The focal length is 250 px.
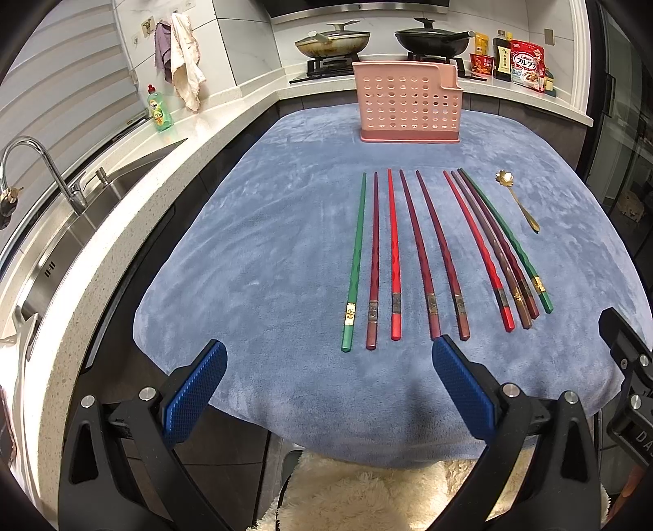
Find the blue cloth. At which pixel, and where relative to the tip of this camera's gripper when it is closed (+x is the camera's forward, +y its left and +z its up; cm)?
(252, 262), offset (12.5, 7.8, 3.8)

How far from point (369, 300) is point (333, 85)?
2.545 ft

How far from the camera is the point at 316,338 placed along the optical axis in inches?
7.55

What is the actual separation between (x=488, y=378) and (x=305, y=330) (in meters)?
0.148

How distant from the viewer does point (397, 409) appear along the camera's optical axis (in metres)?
0.147

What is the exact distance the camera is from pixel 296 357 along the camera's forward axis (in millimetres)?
184

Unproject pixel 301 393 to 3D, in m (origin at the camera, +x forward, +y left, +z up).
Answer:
(0.166, 0.019, -0.093)

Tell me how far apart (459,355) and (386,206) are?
21.8 cm

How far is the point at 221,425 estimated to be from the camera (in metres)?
0.489

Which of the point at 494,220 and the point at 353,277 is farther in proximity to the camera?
the point at 494,220

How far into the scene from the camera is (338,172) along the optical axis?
13.49 inches

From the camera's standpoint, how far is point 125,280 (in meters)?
0.258

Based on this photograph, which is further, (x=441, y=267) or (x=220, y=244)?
(x=220, y=244)

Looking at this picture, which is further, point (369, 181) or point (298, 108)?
point (298, 108)

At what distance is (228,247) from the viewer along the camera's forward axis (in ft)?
0.906

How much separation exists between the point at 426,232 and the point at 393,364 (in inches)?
5.58

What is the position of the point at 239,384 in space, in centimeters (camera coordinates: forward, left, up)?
(17.5, 6.9, -9.4)

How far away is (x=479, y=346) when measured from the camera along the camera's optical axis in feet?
0.529
